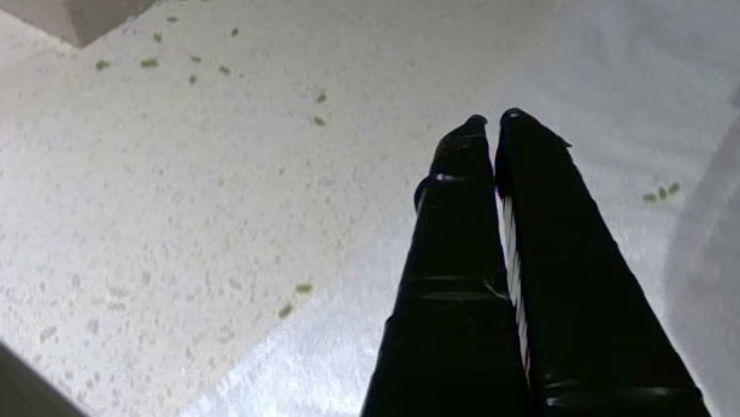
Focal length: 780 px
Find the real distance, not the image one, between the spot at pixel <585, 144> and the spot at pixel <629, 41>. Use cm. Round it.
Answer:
11 centimeters or so.
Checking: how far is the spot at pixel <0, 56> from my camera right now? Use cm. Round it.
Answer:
Roughly 57 centimeters from the viewpoint.
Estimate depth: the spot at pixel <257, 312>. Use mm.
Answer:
Roughly 391 millimeters.
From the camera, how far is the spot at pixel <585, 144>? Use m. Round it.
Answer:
Its depth is about 0.45 meters.
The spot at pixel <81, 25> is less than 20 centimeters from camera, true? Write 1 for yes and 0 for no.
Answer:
0
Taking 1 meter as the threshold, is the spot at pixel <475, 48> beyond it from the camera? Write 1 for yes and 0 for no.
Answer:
0
